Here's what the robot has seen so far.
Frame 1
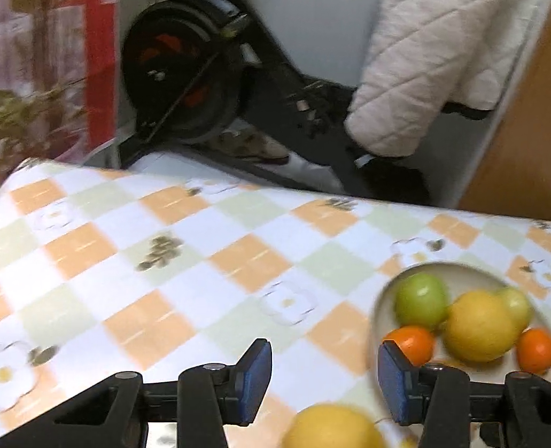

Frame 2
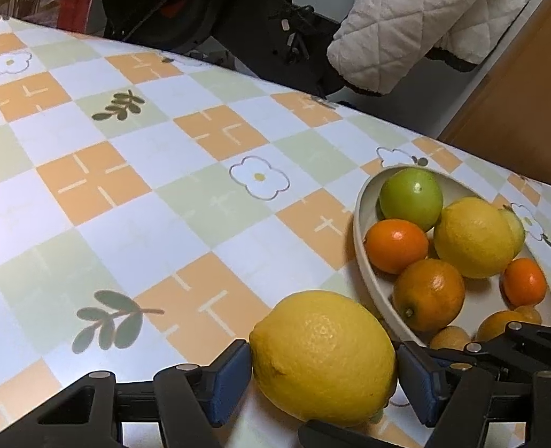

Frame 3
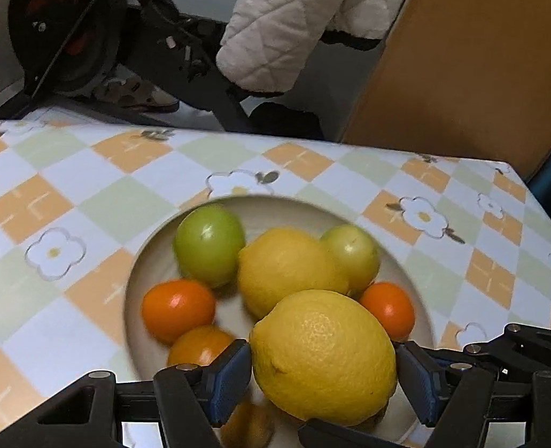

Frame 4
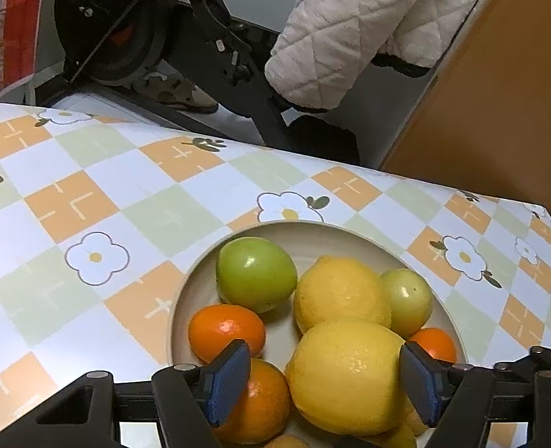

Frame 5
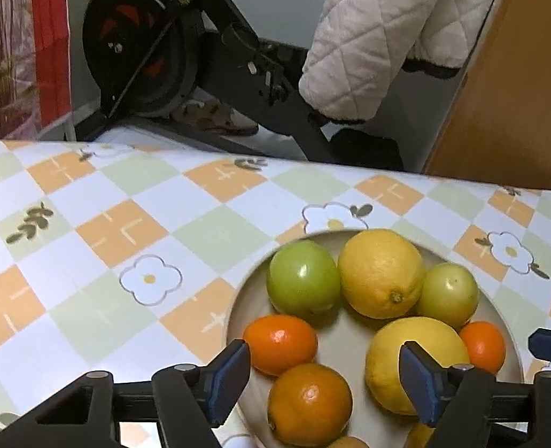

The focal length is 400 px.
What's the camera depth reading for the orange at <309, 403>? 0.174 meters.
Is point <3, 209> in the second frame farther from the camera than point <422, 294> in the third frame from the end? No.
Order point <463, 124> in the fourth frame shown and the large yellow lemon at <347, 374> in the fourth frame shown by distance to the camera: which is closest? The large yellow lemon at <347, 374> in the fourth frame shown.
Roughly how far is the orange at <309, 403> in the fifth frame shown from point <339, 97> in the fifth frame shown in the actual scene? 0.615 meters.
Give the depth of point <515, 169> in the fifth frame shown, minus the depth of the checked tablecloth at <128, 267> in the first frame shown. 0.211 meters.
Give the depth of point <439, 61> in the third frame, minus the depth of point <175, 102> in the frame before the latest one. -0.715 meters.
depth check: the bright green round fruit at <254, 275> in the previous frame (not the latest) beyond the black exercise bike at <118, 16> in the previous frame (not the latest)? No.
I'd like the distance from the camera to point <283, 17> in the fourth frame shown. 1.086 meters.
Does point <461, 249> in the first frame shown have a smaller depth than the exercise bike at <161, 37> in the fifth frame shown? Yes.
